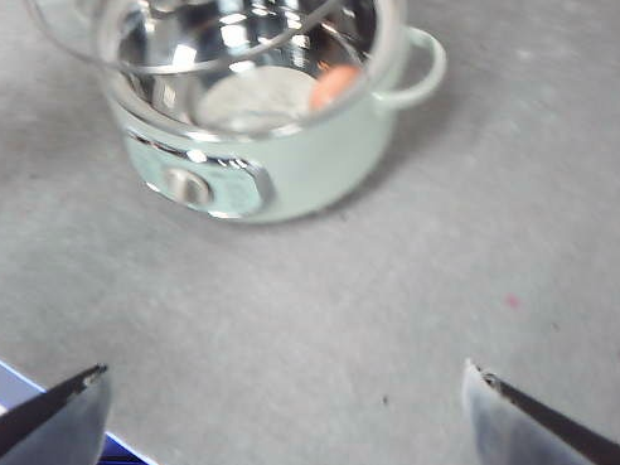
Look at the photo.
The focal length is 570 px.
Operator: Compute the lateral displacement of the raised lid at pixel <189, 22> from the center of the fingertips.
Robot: I'd say 9.3 centimeters to the left.
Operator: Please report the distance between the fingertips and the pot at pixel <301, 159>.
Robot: Distance is 29.5 centimeters.
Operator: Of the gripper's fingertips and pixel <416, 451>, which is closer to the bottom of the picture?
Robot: Pixel <416, 451> is nearer the bottom of the picture than the gripper's fingertips.
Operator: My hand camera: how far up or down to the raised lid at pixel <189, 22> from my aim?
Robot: Moving 9.5 centimeters up aligns it.
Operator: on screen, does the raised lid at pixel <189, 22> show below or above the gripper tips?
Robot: In the image, the raised lid at pixel <189, 22> is above the gripper tips.
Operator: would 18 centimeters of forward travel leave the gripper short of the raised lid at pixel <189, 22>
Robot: yes
